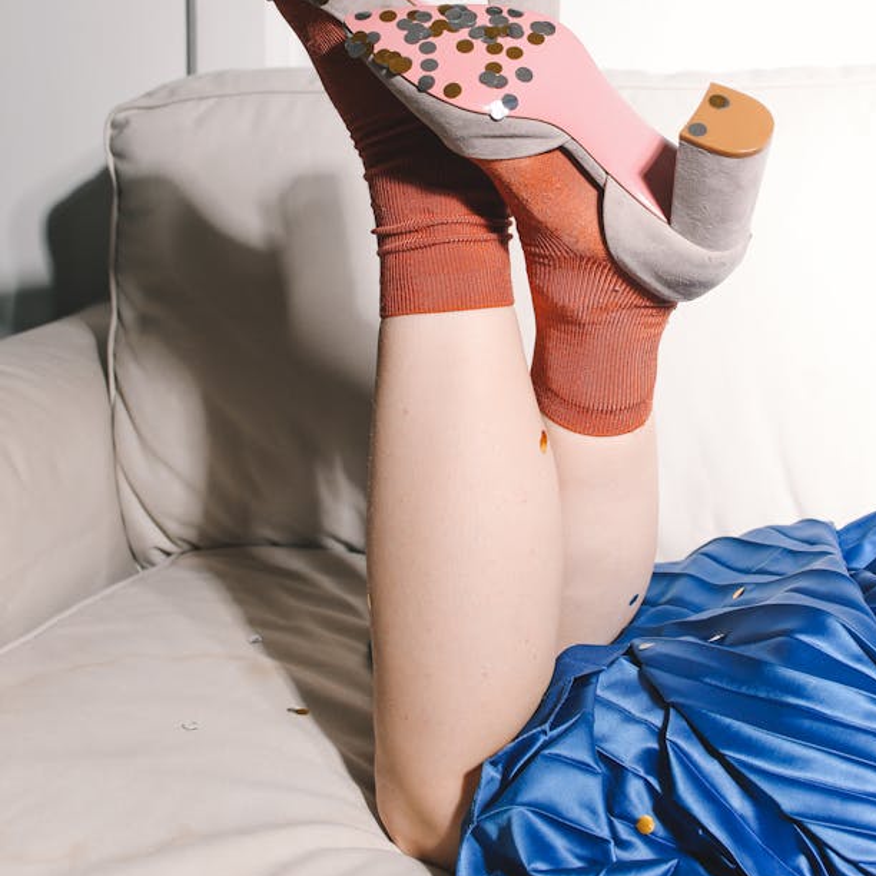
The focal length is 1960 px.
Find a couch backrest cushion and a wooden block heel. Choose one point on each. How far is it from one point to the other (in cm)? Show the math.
Couch backrest cushion: at (740, 359), depth ≈ 140.1 cm
Wooden block heel: at (720, 169), depth ≈ 99.9 cm
Gap in the image plane ≈ 12.6 cm
Depth gap = 140.1 − 99.9 = 40.2 cm
Total distance = √(gap in the image plane² + depth gap²) = √(12.6² + 40.2²) = 42.1 cm
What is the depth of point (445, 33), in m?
1.010
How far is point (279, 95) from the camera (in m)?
1.518
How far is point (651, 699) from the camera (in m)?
1.051
